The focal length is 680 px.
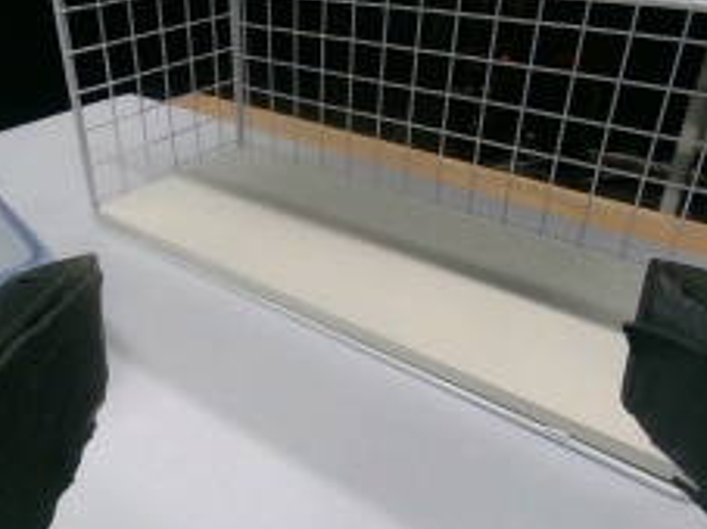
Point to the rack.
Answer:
(512, 126)

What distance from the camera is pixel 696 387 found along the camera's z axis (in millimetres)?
84

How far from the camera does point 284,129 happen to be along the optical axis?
0.640 m

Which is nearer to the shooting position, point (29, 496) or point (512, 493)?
point (29, 496)

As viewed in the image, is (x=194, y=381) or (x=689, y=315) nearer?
(x=689, y=315)

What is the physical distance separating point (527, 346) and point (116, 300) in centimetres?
23.3

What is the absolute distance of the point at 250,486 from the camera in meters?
0.280

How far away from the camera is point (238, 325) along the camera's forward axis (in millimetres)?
378

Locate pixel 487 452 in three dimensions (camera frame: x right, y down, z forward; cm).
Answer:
(5.9, 8.4, 30.6)

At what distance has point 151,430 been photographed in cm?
30.4

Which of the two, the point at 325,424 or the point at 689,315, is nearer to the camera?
the point at 689,315

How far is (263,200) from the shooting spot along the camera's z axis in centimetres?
48.7

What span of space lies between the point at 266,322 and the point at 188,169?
0.202m

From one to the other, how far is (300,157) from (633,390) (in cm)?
50.3

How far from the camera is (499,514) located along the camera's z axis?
27.6 cm

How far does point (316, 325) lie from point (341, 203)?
136 millimetres

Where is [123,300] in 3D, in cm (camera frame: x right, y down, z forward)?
(-13.7, 2.1, 39.3)

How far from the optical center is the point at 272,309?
15.37 inches
